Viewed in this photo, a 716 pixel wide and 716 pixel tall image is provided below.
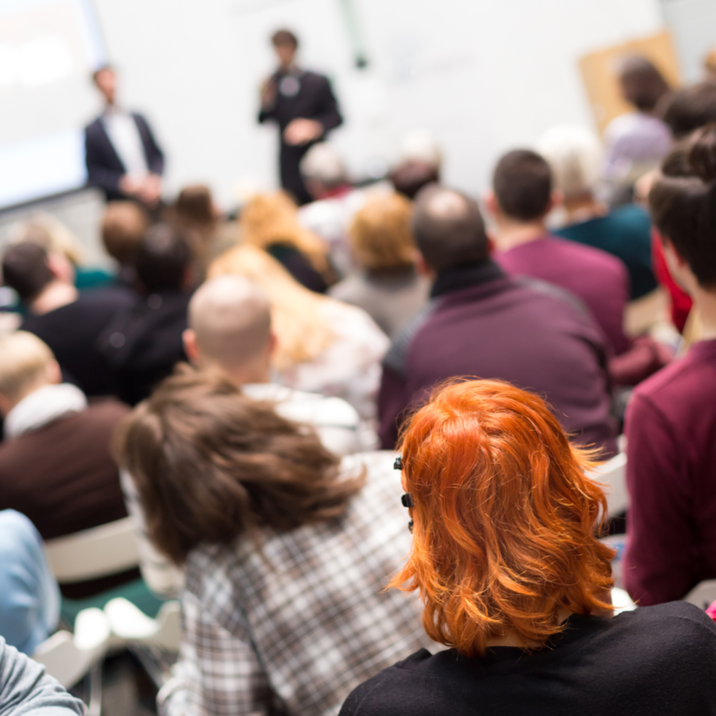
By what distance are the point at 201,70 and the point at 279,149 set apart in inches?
71.0

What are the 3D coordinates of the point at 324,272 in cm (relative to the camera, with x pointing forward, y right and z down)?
(431, -17, -43)

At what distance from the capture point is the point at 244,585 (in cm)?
143

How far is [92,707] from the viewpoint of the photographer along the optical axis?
7.29ft

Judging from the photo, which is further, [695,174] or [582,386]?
[582,386]

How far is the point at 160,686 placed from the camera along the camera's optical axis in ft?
8.37

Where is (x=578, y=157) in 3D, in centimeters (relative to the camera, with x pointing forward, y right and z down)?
(336, 87, -79)

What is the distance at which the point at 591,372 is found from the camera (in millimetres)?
2112

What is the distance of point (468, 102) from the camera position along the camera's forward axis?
622 cm

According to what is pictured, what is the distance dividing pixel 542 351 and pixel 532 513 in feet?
3.85

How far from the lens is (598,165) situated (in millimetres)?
3568

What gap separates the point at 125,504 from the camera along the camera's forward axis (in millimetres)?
2552

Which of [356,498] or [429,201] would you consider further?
[429,201]

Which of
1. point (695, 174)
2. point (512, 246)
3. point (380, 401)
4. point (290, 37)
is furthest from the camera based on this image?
point (290, 37)

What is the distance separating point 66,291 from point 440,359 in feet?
7.14

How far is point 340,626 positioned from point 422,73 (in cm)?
545

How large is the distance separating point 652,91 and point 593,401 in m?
3.12

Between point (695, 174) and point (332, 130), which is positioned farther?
point (332, 130)

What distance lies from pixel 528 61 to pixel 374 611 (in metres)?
6.05

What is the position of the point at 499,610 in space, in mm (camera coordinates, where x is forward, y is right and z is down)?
(929, 153, 274)

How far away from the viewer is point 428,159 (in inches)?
187

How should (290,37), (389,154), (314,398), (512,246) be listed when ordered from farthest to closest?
(389,154) > (290,37) > (512,246) > (314,398)

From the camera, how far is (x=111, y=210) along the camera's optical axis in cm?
413
